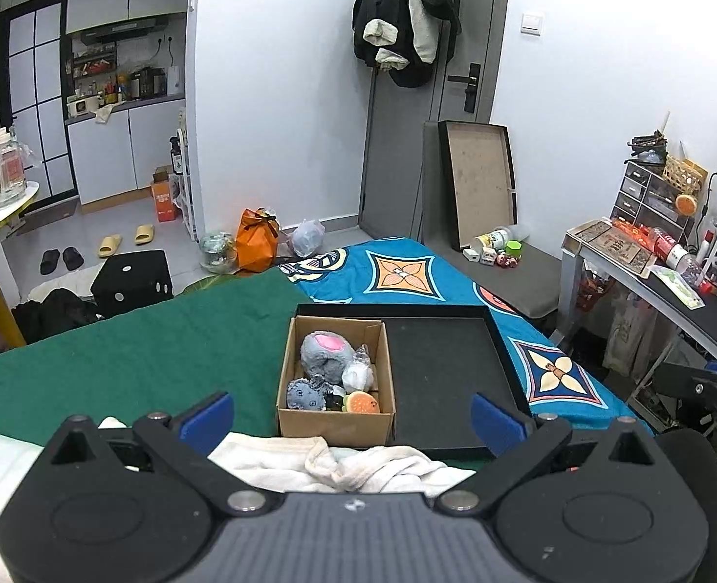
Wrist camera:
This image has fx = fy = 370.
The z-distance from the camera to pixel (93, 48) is 175.5 centimeters.
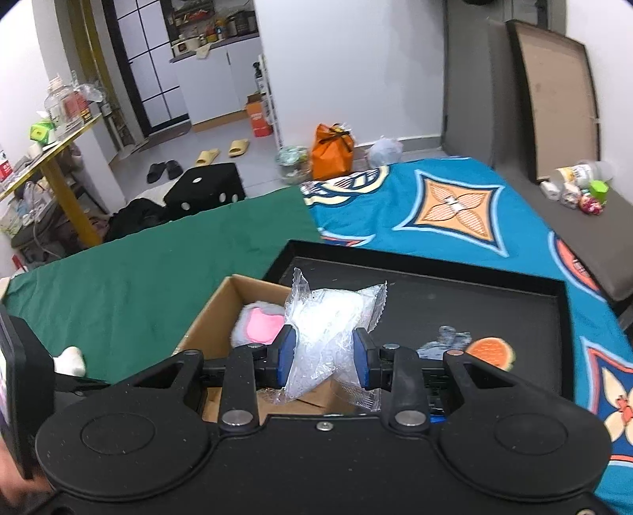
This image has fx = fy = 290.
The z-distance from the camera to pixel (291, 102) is 126.9 centimeters.
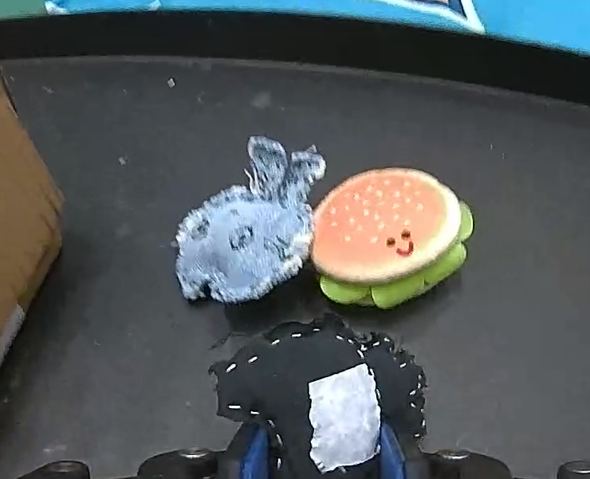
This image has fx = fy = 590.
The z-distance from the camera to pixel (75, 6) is 38.8 centimeters.
